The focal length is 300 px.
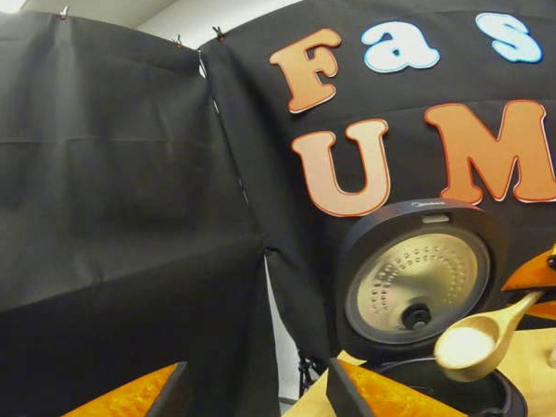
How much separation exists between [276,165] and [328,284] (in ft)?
1.73

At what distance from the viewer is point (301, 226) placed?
1.06 metres

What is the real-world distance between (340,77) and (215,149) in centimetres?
53.7

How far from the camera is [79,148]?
1.980 ft

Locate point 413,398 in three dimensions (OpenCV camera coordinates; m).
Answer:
(0.059, 0.085, 0.089)

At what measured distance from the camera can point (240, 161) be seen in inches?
43.89

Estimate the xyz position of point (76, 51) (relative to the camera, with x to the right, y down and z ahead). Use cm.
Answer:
(-59.1, -58.7, 63.8)

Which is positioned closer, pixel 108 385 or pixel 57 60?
pixel 108 385

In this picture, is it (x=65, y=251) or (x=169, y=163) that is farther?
(x=169, y=163)

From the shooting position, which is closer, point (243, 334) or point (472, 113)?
point (472, 113)

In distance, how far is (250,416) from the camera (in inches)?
38.47

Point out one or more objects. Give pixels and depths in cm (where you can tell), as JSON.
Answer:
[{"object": "rice cooker", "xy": [424, 295], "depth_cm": 34.4}, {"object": "wooden spoon", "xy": [474, 340]}]

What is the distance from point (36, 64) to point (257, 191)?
2.968 feet

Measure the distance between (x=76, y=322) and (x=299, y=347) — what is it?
0.94 meters

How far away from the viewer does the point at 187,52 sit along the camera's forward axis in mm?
1139

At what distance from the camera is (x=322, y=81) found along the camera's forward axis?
2.959ft

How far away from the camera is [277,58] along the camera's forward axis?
3.275ft

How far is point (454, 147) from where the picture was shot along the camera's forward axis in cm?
66.8
